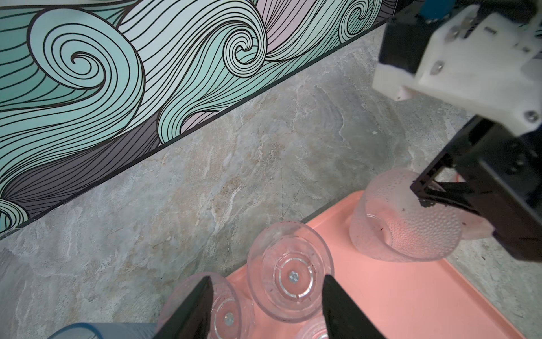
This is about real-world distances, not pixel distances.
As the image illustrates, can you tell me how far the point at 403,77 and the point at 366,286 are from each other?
0.735ft

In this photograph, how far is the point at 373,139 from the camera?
1.127ft

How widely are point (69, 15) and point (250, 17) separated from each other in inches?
11.87

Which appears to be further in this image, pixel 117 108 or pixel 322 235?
pixel 117 108

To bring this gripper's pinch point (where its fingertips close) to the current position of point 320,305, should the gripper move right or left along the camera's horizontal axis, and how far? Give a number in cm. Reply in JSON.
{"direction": "right", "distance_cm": 4.6}

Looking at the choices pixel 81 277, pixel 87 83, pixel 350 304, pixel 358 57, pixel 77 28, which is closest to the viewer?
pixel 350 304

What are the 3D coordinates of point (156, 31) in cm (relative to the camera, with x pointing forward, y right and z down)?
(34.9, -20.4, -24.3)

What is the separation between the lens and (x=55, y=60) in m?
0.312

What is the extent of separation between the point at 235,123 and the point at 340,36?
38.6 centimetres

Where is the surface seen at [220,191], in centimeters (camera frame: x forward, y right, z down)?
(35.5, -8.7, 3.3)

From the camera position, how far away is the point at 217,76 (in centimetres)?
44.8

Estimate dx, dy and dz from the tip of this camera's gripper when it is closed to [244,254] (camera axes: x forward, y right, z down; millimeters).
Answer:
(194, -36, 66)

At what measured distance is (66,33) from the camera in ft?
0.985

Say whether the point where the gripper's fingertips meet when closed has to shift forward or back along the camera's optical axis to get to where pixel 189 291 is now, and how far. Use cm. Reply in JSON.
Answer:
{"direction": "forward", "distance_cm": 10.4}

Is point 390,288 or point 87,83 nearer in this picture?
point 390,288

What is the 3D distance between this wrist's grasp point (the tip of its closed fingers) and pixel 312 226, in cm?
20.0

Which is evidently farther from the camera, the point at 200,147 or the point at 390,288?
the point at 200,147

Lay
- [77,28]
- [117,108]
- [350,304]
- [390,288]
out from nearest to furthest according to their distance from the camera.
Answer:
[350,304] < [390,288] < [77,28] < [117,108]

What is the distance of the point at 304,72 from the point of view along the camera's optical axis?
48.2 cm

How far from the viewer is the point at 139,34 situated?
0.341 metres

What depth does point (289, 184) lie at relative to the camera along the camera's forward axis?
333mm

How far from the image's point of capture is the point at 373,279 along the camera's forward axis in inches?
9.42

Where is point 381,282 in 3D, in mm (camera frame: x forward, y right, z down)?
(236, 142, 127)

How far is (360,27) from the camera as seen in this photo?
0.543 metres

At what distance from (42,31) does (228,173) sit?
0.344 meters

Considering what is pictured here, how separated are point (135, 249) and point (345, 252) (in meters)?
0.345

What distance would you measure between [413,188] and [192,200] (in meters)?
0.334
